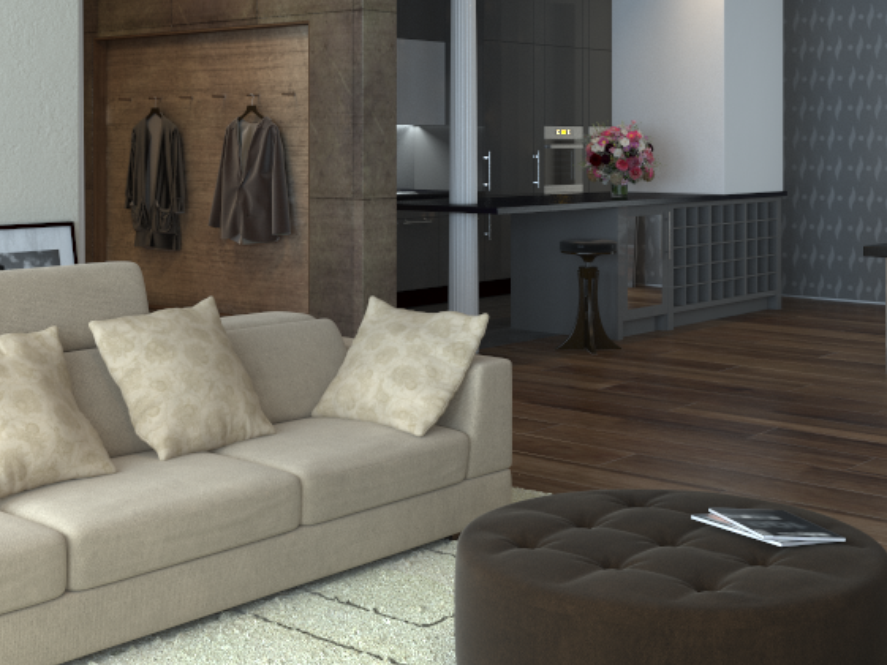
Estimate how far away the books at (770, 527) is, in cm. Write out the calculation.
Endpoints: (693, 516), (846, 540)
Real size ≈ 38.4 cm
Apparent size = sqrt((846 - 693)^2 + (540 - 516)^2) = 155 px
Focal length ≈ 1400 px
Depth = focal length * real size / apparent size = 1400 * 38.4 / 155 = 346.8 cm
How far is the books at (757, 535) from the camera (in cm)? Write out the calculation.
Endpoints: (690, 516), (846, 542)
Real size ≈ 39.2 cm
Apparent size = sqrt((846 - 690)^2 + (542 - 516)^2) = 158 px
Depth = focal length * real size / apparent size = 1400 * 39.2 / 158 = 347.3 cm
